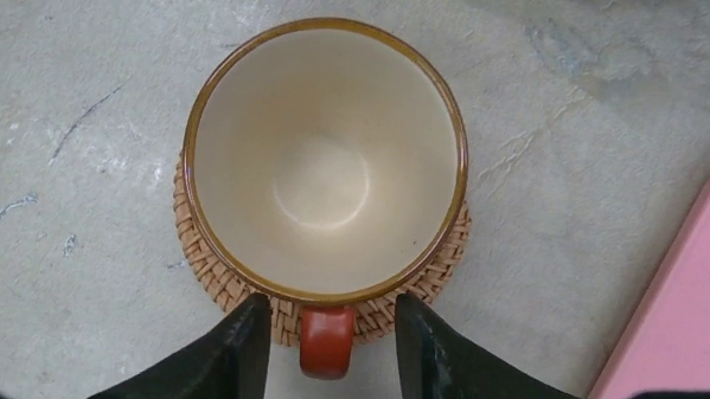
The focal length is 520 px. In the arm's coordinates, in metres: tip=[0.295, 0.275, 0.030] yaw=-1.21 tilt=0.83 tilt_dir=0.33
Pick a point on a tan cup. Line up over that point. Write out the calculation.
Tan cup: pixel (351, 187)
Going straight down, the gripper lands at: (332, 302)
Error right in the picture ≈ 0.006 m
Error up in the picture ≈ 0.034 m
Picture right, in the arm's axes = (cos(yaw), sin(yaw)) = (cos(-1.21), sin(-1.21)) = (0.353, -0.936)
Picture up, in the arm's axes = (-sin(yaw), cos(yaw)) = (0.936, 0.353)
Move = error right × picture right + error up × picture up = 0.006 × (0.353, -0.936) + 0.034 × (0.936, 0.353) = (0.034, 0.006) m
New position = tip + move = (0.295, 0.275) + (0.034, 0.006) = (0.329, 0.281) m
Distance to move = √(0.034² + 0.006²) = 0.035 m
Lined up before moving (within 0.02 m)? 0.035 ≥ 0.02, so no
